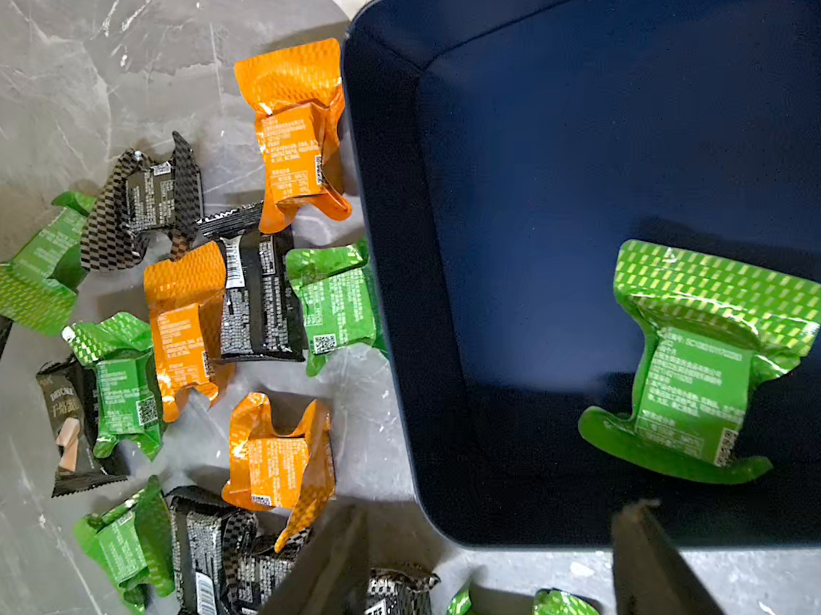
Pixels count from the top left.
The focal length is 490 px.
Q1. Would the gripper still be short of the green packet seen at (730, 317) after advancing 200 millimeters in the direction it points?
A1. no

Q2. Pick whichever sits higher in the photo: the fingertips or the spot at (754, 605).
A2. the fingertips

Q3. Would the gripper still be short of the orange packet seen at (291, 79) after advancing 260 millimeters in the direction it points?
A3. no

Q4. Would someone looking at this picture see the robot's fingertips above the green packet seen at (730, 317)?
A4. no

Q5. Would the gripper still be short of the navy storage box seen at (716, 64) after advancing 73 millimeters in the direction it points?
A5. yes

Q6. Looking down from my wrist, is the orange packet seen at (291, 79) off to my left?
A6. yes

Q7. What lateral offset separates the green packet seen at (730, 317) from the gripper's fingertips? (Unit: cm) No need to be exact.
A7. right: 9 centimeters

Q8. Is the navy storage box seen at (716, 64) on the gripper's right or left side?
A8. right

